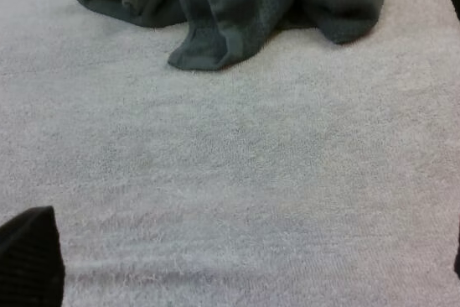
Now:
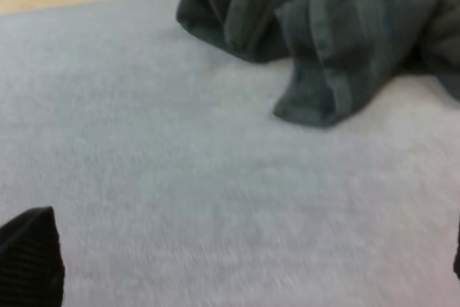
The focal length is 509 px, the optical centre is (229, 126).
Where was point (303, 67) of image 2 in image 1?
[198, 27]
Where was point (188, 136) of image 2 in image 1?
[81, 88]
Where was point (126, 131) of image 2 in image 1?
[14, 89]
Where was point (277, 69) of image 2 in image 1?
[173, 31]
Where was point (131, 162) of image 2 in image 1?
[16, 113]
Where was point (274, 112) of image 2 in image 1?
[169, 62]
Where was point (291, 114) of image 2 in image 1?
[186, 63]
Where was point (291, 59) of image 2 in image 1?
[186, 24]
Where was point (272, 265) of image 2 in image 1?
[163, 182]
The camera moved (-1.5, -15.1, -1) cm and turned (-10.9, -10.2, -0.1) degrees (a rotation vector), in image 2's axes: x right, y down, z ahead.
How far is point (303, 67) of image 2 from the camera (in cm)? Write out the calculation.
Same point in image 1: (198, 27)
Lens distortion: small
Corrected for the turn = (198, 27) rotated by (10.9, 10.2, 0.1) degrees = (290, -80)
Parallax in y = -80 - 67 = -147 px
Pixels from centre = -80 - 126 = -206 px
Depth = (focal length * move down - pixels from centre * move ahead) / parallax = (509 * (-15.1) - (-206) * (-1)) / (-147) = (-7685.9 - 206) / (-147) = -7891.9 / (-147) = 53.7 cm
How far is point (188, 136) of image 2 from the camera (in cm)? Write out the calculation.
Same point in image 1: (81, 88)
Lens distortion: small
Corrected for the turn = (81, 88) rotated by (10.9, 10.2, 0.1) degrees = (173, -9)
Parallax in y = -9 - 136 = -145 px
Pixels from centre = -9 - 126 = -135 px
Depth = (focal length * move down - pixels from centre * move ahead) / parallax = (509 * (-15.1) - (-135) * (-1)) / (-145) = (-7685.9 - 135) / (-145) = -7820.9 / (-145) = 53.9 cm
